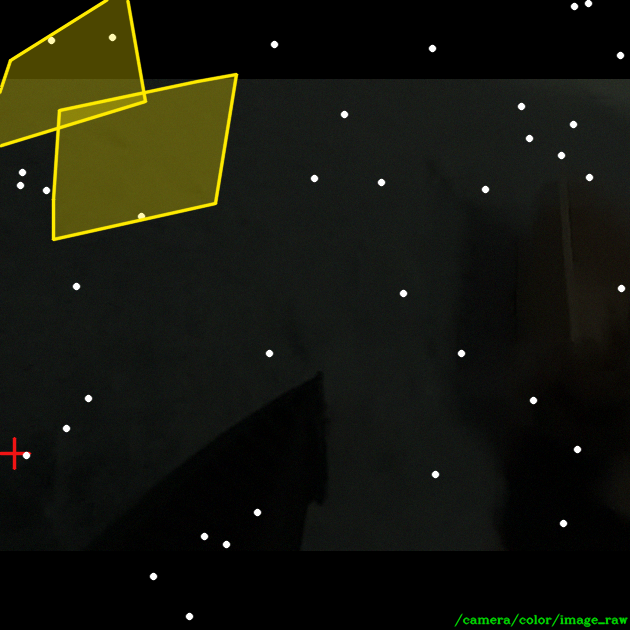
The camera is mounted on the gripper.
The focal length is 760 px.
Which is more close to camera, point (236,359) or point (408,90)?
point (236,359)

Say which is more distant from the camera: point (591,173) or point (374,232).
point (591,173)

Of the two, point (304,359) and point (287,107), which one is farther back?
point (287,107)

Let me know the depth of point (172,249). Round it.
~29 cm

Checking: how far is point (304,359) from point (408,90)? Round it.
~23 cm

